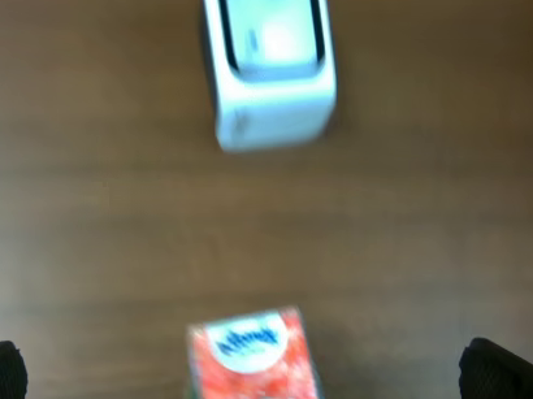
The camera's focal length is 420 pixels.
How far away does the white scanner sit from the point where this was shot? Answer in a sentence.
Its depth is about 11.3 inches.

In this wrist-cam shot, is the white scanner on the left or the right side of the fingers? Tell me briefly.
The white scanner? right.

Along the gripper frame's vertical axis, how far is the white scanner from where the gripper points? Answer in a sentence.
Move 1.8 inches up.

